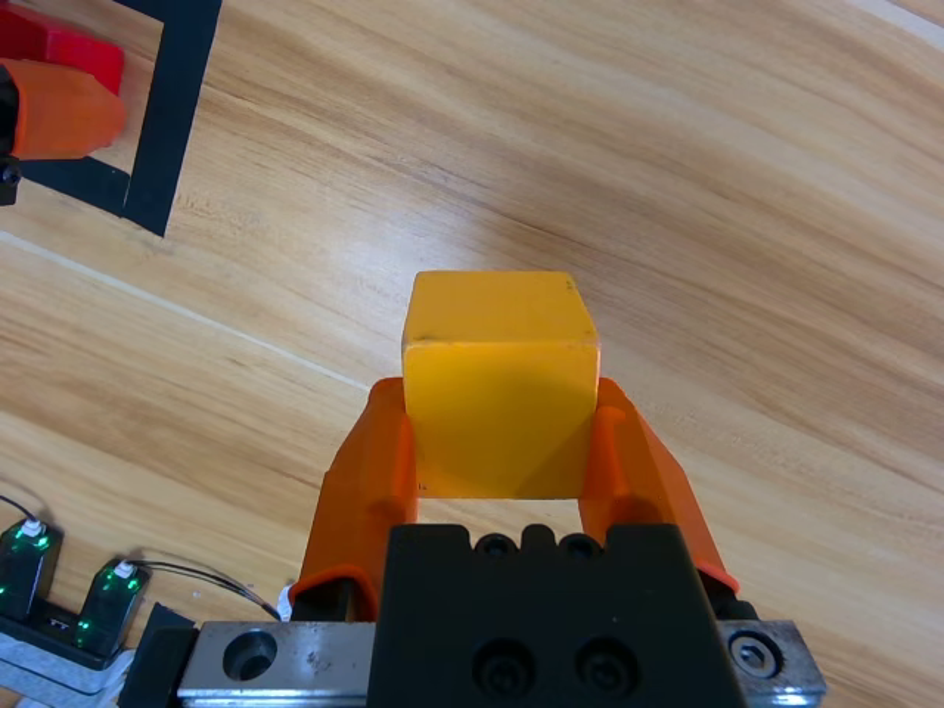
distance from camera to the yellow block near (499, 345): 5 inches.
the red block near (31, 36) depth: 8 inches.
